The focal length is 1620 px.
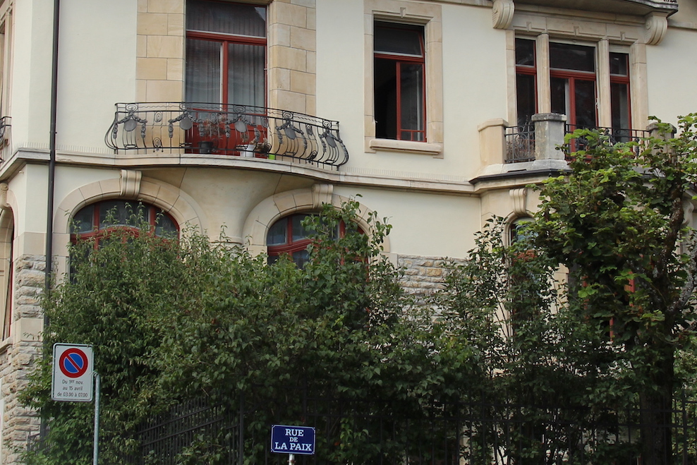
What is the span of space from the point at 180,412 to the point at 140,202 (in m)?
8.43

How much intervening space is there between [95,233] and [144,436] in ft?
22.4

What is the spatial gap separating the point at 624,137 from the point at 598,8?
2390 millimetres

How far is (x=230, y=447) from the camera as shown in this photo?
16.7 meters

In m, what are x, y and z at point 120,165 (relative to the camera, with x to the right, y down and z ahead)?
(-3.63, -1.07, 25.86)

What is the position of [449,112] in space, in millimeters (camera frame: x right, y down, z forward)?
(1759, -2098, 28327)

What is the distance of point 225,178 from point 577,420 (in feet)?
30.9

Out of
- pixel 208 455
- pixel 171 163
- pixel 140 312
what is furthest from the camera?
pixel 171 163

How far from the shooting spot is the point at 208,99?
2677 cm

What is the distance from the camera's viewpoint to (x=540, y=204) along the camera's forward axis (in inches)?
849

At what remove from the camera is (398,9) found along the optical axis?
28.3 metres

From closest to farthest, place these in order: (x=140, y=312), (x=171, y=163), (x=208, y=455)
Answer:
(x=208, y=455) < (x=140, y=312) < (x=171, y=163)

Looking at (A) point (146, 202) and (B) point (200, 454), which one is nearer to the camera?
(B) point (200, 454)

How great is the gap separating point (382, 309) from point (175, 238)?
7.60m

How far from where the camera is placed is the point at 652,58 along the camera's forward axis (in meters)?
29.9

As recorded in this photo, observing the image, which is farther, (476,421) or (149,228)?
(149,228)

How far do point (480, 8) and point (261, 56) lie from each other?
431cm

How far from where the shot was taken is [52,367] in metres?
21.2

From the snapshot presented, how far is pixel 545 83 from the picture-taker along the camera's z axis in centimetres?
2905

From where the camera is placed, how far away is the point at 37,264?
25521 millimetres

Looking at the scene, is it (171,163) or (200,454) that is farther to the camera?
(171,163)

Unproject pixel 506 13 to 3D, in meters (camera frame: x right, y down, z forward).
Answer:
(2.82, -3.90, 28.70)

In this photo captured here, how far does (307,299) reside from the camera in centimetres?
1748
